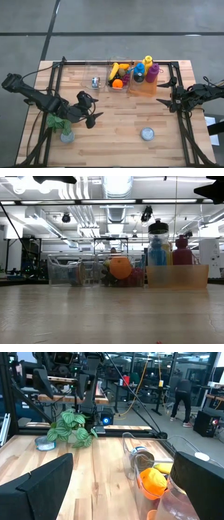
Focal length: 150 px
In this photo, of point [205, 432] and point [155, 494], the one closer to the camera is point [155, 494].
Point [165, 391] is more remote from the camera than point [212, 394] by 1.44 m.
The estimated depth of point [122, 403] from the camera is 4.95 m.
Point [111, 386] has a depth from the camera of 4.53 m.
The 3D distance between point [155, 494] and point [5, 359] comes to 0.74 m.
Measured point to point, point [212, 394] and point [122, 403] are 2.53 m apart.
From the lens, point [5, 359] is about 0.61 m away.
